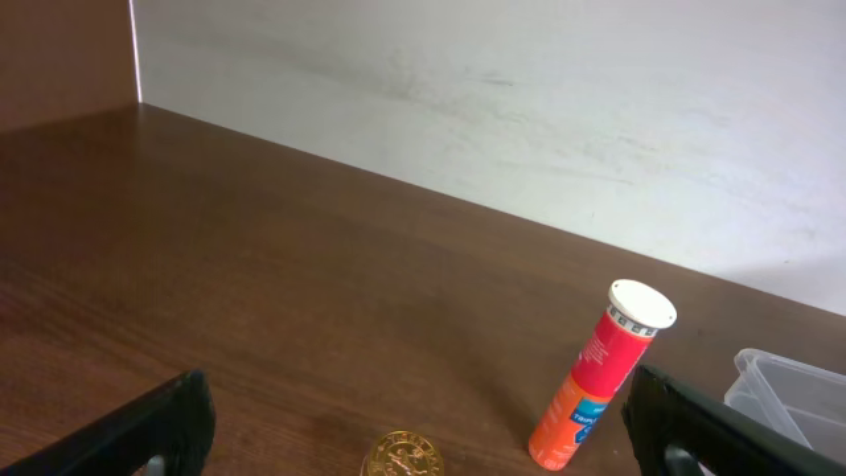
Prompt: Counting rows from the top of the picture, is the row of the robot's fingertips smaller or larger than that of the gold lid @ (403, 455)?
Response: Smaller

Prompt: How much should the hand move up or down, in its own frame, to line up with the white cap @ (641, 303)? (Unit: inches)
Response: Down by 2.0 inches

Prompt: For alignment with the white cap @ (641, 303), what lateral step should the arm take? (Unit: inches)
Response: Right by 4.3 inches

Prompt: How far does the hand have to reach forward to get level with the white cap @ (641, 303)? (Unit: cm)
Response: 10.7 centimetres

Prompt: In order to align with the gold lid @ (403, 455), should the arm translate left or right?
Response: Left

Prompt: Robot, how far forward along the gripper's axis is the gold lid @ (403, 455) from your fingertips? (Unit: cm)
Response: 10.5 centimetres

